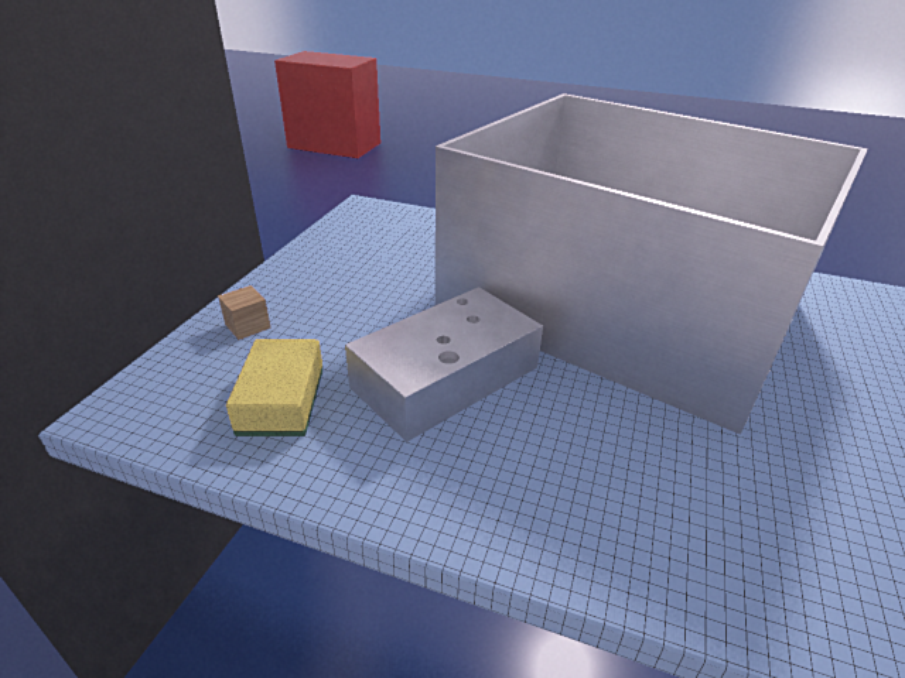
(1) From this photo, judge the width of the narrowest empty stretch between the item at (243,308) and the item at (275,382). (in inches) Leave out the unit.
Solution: 2
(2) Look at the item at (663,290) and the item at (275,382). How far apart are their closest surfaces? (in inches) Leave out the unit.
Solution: 6
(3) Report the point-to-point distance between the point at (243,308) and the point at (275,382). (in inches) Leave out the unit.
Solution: 5
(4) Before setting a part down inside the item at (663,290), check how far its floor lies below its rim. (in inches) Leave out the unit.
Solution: 7
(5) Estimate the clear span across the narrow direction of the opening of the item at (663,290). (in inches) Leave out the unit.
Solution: 10
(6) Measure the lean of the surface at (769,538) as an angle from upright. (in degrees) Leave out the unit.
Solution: 90
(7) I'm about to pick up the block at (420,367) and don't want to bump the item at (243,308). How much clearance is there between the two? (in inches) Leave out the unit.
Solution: 6
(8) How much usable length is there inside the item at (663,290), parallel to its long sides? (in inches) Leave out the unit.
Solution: 13
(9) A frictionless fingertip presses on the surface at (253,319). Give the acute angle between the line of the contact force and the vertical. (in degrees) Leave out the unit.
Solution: 90
